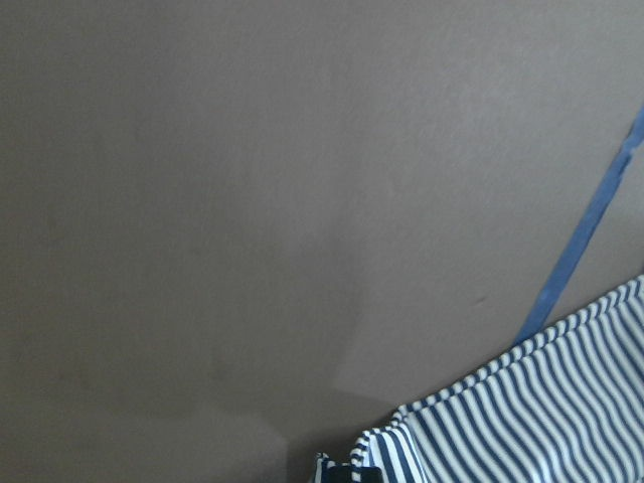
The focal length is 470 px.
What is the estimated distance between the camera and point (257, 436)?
178 millimetres

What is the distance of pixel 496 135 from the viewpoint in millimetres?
202

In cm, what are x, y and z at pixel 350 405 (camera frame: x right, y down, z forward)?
(1.1, 6.4, 18.6)

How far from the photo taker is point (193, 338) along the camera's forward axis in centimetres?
17.1

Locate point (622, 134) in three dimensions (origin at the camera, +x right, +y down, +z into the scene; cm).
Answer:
(14.1, -5.2, 21.9)

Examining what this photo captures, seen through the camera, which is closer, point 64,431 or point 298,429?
point 64,431

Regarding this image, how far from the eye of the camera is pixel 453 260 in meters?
0.197

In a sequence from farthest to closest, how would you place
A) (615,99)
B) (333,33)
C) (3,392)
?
(615,99), (333,33), (3,392)

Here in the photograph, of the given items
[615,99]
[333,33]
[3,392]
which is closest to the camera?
[3,392]

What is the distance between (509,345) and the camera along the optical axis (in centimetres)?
20.5

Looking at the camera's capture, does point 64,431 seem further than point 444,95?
No

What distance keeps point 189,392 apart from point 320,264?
6.8 cm

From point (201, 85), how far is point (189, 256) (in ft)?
0.206

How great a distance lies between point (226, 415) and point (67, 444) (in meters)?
0.054

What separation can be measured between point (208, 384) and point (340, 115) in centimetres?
11.4

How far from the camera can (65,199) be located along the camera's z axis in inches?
6.32

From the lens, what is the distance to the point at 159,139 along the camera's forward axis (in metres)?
0.168

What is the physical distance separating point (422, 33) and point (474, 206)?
0.075 meters

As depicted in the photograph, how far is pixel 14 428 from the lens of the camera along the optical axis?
0.157 metres

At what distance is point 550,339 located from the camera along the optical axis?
0.685ft

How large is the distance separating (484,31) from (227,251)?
0.468 feet

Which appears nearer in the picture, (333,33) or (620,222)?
(333,33)

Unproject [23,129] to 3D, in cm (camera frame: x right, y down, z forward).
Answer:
(-10.1, -3.9, 15.7)
